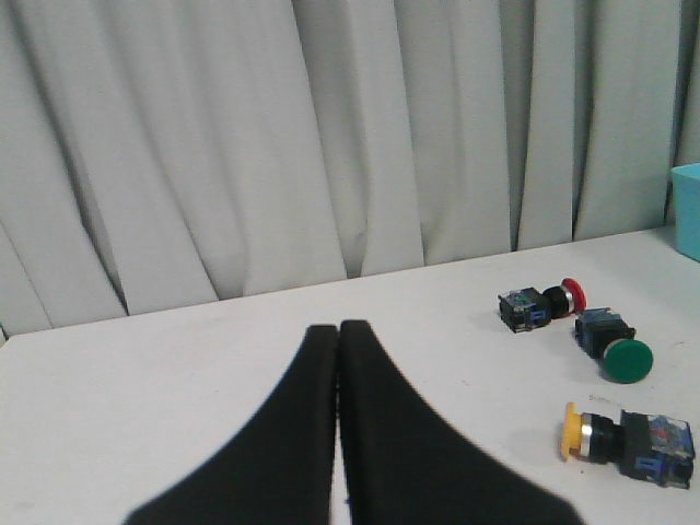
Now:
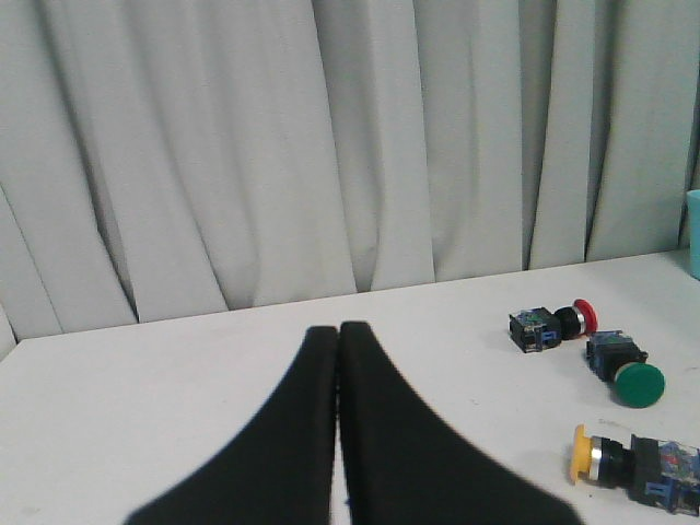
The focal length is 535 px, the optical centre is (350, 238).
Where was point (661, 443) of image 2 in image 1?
[650, 417]
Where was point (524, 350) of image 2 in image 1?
[514, 330]
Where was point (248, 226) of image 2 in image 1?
[236, 216]
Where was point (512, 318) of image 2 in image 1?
[501, 299]
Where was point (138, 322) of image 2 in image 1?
[127, 314]
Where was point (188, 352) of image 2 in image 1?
[179, 344]
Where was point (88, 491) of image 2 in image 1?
[83, 485]
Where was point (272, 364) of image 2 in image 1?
[265, 353]
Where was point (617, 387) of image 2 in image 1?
[606, 364]
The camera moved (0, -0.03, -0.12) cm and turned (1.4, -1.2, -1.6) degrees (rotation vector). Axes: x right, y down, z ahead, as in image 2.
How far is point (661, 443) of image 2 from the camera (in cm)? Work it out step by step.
In image 1: (650, 417)
Lens distortion: small
With the camera's turn undone = (650, 417) rotated by (-1.4, 1.2, 1.6) degrees = (662, 443)
Disparity in x = 662 - 661 = 1 px, too small to triangulate
Depth by eye ~ 35.3 cm
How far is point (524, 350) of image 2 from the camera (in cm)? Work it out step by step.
In image 1: (514, 330)
Lens distortion: small
With the camera's turn undone = (514, 330) rotated by (-1.4, 1.2, 1.6) degrees = (524, 349)
Disparity in y = 349 - 350 = -1 px, too small to triangulate
Depth by eye ~ 52.4 cm
